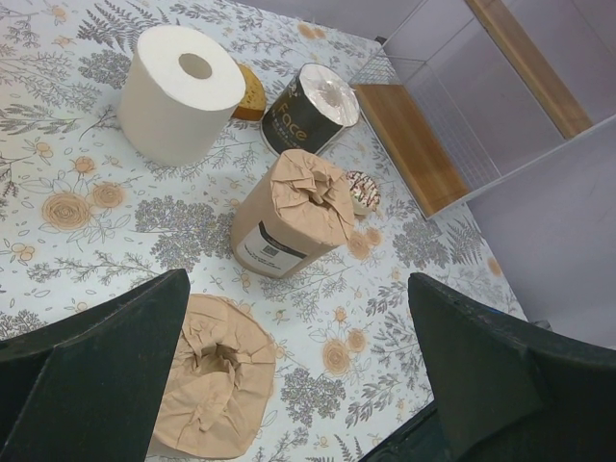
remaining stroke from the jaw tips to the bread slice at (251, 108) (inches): 15.0
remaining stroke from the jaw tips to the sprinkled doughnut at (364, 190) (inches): 13.2
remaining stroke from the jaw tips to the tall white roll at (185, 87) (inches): 10.1
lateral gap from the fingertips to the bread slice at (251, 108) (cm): 6.8 left
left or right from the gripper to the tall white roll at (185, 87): left
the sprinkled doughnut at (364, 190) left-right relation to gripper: right
